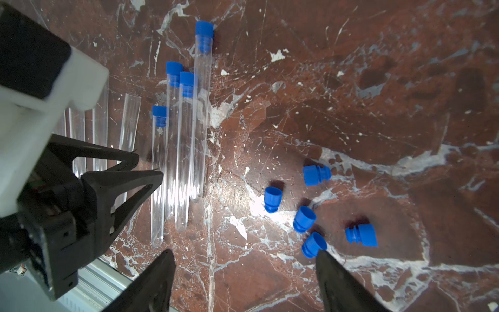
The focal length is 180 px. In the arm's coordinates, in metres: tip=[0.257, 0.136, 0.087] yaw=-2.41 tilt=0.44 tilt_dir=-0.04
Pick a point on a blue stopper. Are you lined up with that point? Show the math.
Blue stopper: at (273, 196)
Going straight down, the gripper lands at: (268, 204)
Gap right in the picture ≈ 0.004 m
Gap up in the picture ≈ 0.007 m
Picture right, in the arm's axes = (cos(yaw), sin(yaw)) = (cos(-2.41), sin(-2.41)) = (-0.744, -0.668)
Picture up, in the arm's axes = (-sin(yaw), cos(yaw)) = (0.668, -0.744)
Move = gap right × picture right + gap up × picture up = 0.004 × (-0.744, -0.668) + 0.007 × (0.668, -0.744) = (0.002, -0.008) m
Target = tip + move = (0.257, 0.136) + (0.002, -0.008) = (0.259, 0.128) m
Distance to move = √(0.002² + (-0.008)²) = 0.008 m
Lined up (within 0.02 m)? 0.008 < 0.02, so yes
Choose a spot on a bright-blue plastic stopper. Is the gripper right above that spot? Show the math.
Bright-blue plastic stopper: at (361, 234)
Going straight down, the gripper lands at: (268, 204)
Gap right in the picture ≈ 0.074 m
Gap up in the picture ≈ -0.013 m
Picture right, in the arm's axes = (cos(yaw), sin(yaw)) = (cos(-2.41), sin(-2.41)) = (-0.744, -0.668)
Picture up, in the arm's axes = (-sin(yaw), cos(yaw)) = (0.668, -0.744)
Move = gap right × picture right + gap up × picture up = 0.074 × (-0.744, -0.668) + (-0.013) × (0.668, -0.744) = (-0.064, -0.040) m
Target = tip + move = (0.257, 0.136) + (-0.064, -0.040) = (0.193, 0.096) m
Distance to move = √((-0.064)² + (-0.040)²) = 0.075 m
Lined up (within 0.02 m)? 0.075 ≥ 0.02, so no
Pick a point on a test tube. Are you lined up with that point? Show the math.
Test tube: at (203, 26)
Going straight down, the gripper lands at: (268, 204)
Gap right in the picture ≈ -0.059 m
Gap up in the picture ≈ 0.143 m
Picture right, in the arm's axes = (cos(yaw), sin(yaw)) = (cos(-2.41), sin(-2.41)) = (-0.744, -0.668)
Picture up, in the arm's axes = (-sin(yaw), cos(yaw)) = (0.668, -0.744)
Move = gap right × picture right + gap up × picture up = -0.059 × (-0.744, -0.668) + 0.143 × (0.668, -0.744) = (0.139, -0.067) m
Target = tip + move = (0.257, 0.136) + (0.139, -0.067) = (0.396, 0.069) m
Distance to move = √(0.139² + (-0.067)²) = 0.154 m
Lined up (within 0.02 m)? 0.154 ≥ 0.02, so no
